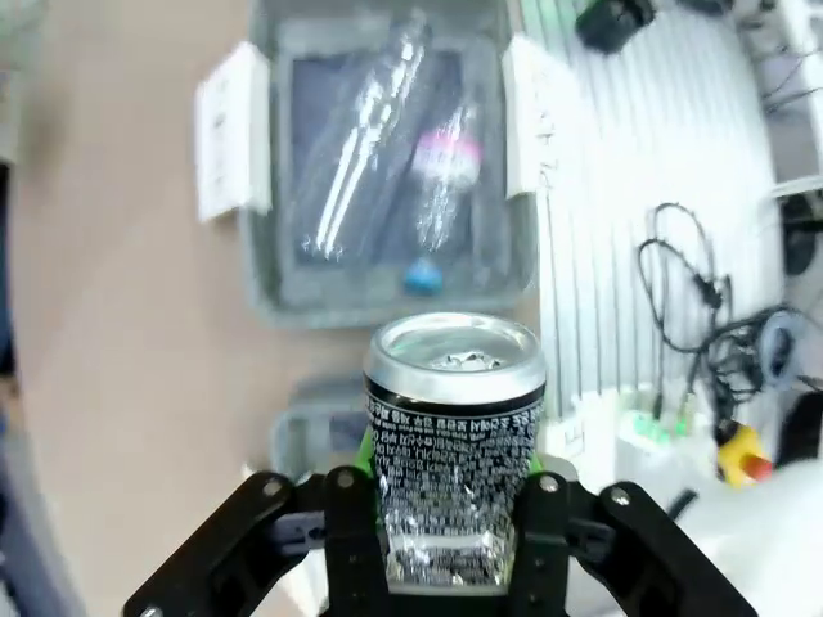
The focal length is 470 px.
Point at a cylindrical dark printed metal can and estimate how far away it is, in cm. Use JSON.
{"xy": [453, 438], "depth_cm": 10.2}
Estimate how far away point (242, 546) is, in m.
0.090
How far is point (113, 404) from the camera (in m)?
0.419
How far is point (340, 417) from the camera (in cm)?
42.9
